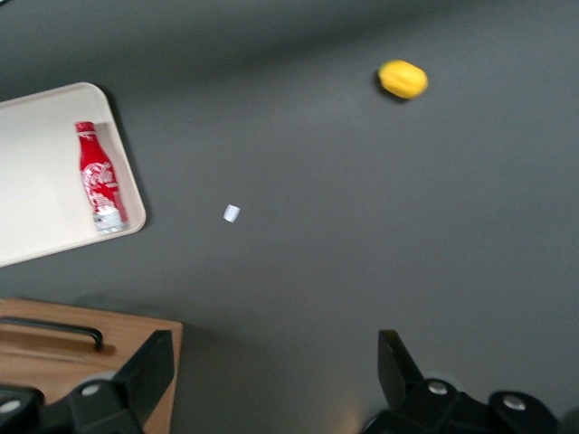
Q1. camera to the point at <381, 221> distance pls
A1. about 65.0 cm

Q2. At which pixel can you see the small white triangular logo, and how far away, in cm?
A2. not visible

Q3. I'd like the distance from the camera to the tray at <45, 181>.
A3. about 60.8 cm

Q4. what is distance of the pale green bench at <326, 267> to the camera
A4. not found

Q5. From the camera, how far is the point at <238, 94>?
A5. about 60.4 cm

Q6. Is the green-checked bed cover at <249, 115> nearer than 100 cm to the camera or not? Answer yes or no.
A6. not in the image

